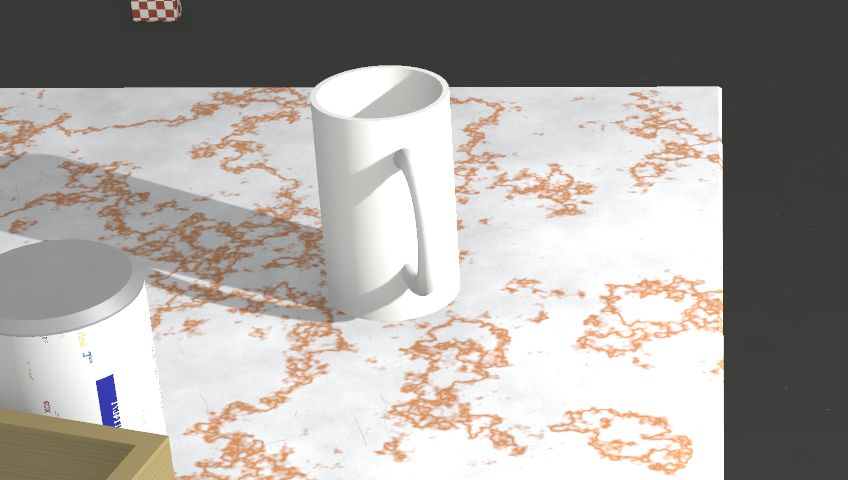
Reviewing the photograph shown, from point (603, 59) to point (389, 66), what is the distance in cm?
189.9

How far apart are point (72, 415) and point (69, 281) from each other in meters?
0.053

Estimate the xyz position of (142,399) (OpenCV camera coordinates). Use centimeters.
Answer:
(-11.2, 6.3, 78.5)

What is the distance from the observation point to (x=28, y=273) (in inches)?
30.82

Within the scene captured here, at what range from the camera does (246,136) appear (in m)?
1.155

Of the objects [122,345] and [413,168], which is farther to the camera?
[413,168]

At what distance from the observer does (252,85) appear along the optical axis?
9.259 ft

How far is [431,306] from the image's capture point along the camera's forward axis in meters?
0.956

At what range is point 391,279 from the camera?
0.943 m

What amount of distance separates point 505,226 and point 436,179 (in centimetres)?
11.2

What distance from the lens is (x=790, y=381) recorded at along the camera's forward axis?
6.697 ft

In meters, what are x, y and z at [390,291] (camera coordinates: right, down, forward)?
(-0.016, 0.025, 0.945)

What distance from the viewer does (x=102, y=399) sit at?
0.768 metres

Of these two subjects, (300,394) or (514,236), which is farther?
(514,236)

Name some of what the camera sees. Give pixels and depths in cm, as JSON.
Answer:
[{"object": "mug", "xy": [386, 191], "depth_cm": 92.1}]

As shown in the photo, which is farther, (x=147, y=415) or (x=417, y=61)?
(x=417, y=61)

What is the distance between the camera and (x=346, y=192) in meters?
0.927

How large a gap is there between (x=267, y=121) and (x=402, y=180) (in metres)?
0.270
